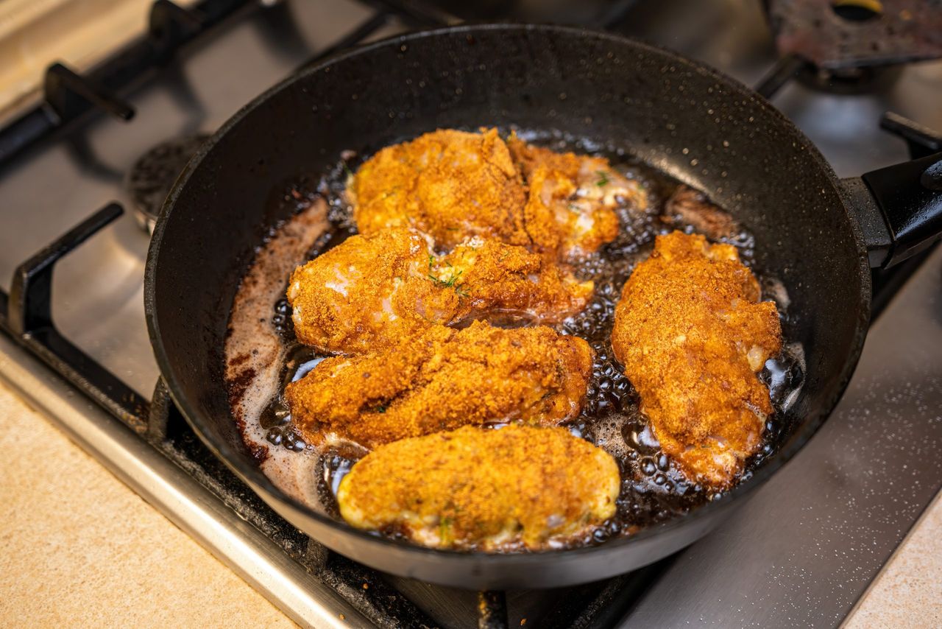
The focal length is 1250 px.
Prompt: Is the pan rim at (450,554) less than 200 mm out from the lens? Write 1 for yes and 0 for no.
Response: 0

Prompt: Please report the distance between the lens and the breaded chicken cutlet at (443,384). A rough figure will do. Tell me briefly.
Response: About 485 mm.

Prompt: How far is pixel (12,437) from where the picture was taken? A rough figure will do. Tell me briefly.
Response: That's 547 mm.

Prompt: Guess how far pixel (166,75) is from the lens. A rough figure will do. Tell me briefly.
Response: Roughly 660 mm.

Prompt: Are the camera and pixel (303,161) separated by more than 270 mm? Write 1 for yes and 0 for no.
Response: 1

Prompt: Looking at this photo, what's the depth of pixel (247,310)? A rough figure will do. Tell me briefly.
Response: It's about 545 mm away.

